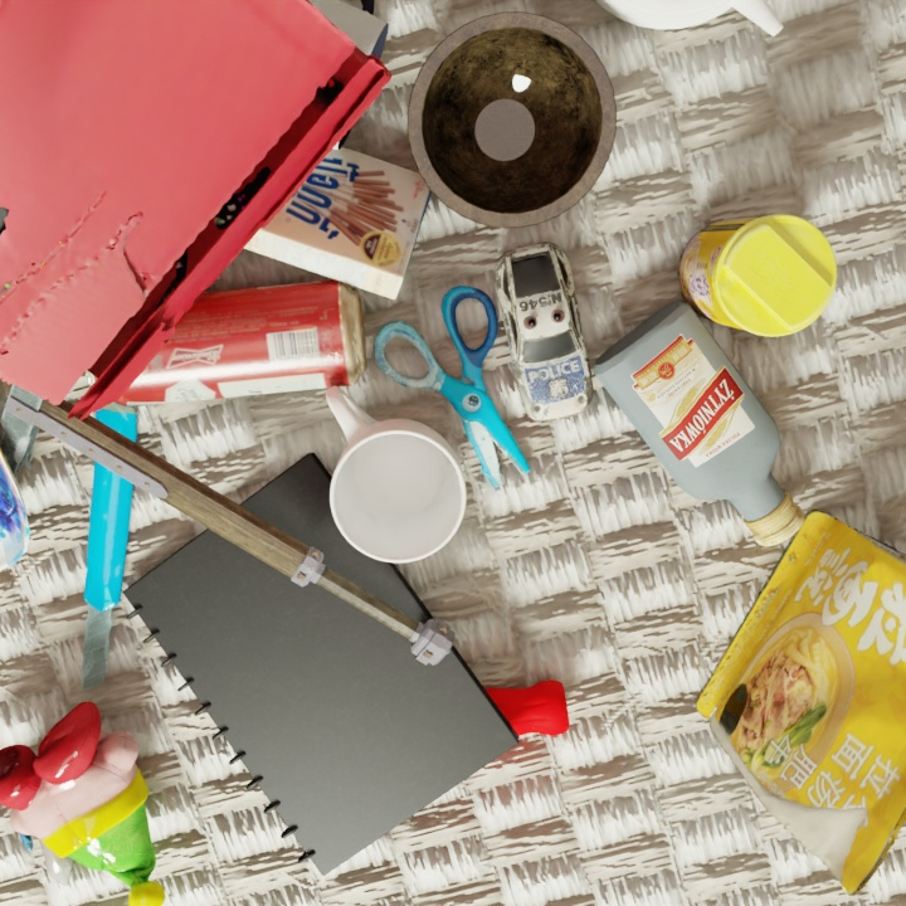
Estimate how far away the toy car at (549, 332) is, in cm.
72.8
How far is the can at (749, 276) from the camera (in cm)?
68.6
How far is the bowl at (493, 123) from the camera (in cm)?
69.7
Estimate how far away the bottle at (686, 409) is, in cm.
73.4
